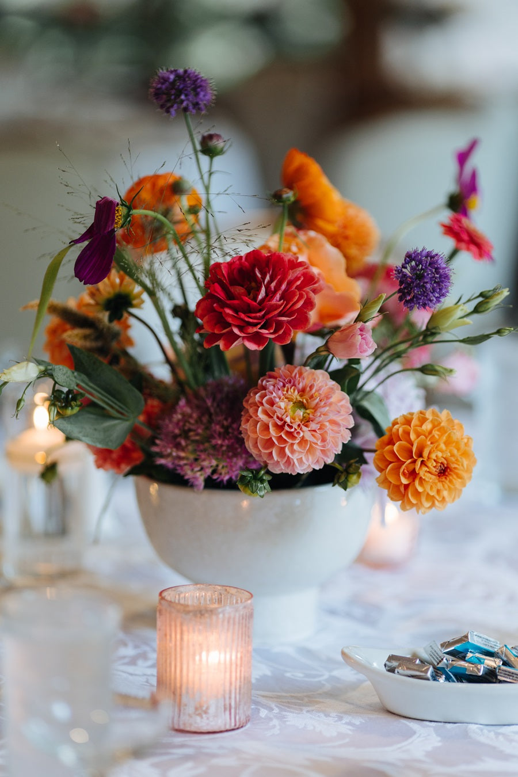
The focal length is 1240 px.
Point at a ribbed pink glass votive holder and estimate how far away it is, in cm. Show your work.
Position in the image: (205, 656)
Edge pixels: (200, 584), (208, 730)
Apparent span = sqrt((208 - 200)**2 + (730 - 584)**2) = 146 px
Physical span ~ 8.7 cm
Depth = focal length * physical span / apparent span = 1240 * 8.7 / 146 = 73.9 cm
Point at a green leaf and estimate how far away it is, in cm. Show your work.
Position in the image: (46, 293)
Edge pixels: (27, 357), (65, 246)
Apparent span = sqrt((65 - 27)**2 + (357 - 246)**2) = 117 px
Physical span ~ 7.4 cm
Depth = focal length * physical span / apparent span = 1240 * 7.4 / 117 = 78.4 cm
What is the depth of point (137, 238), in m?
0.832
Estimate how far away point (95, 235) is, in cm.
75.6
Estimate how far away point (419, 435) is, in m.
0.776
